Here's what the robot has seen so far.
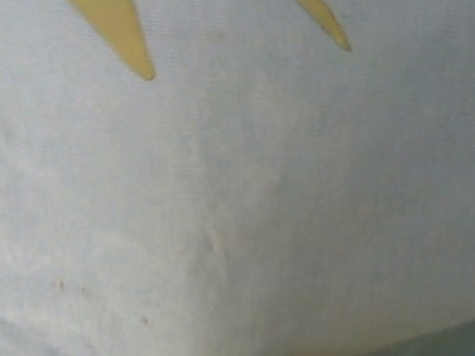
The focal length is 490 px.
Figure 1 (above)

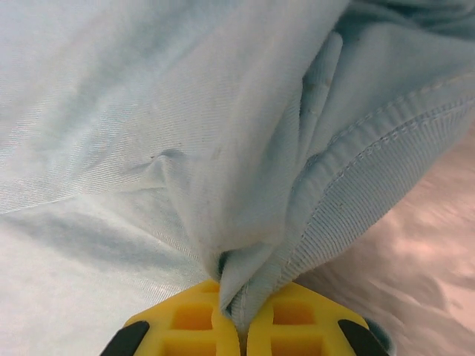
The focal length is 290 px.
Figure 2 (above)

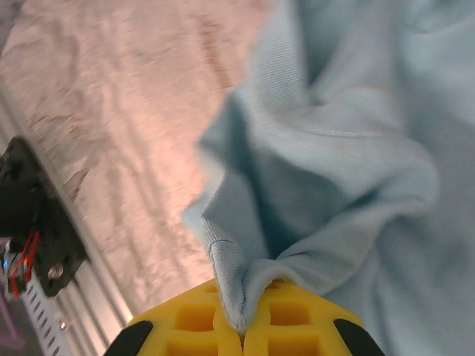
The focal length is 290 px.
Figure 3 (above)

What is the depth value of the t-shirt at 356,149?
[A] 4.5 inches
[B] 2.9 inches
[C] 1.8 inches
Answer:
A
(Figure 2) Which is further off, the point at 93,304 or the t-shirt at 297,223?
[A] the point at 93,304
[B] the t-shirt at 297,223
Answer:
A
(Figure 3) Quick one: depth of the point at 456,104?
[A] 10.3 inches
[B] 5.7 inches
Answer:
B
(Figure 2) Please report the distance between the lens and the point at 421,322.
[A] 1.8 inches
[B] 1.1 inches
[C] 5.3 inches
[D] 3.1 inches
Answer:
C
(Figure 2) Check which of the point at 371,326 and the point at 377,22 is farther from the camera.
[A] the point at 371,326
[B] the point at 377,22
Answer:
A
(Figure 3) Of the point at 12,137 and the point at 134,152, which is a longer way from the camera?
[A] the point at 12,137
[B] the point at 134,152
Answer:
A
